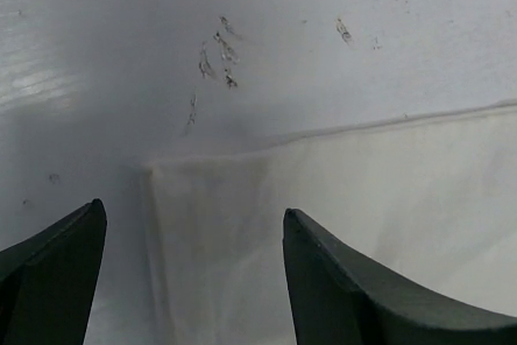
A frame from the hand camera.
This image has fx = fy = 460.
**Is the cloth @ <467, 201> right of the gripper or left of it? Tell me briefly.**
Right.

**Measured only along the gripper's pointing direction, how far away from the fingertips is the cloth @ <467, 201>? Tell me briefly.**
3.2 centimeters along the approach axis.

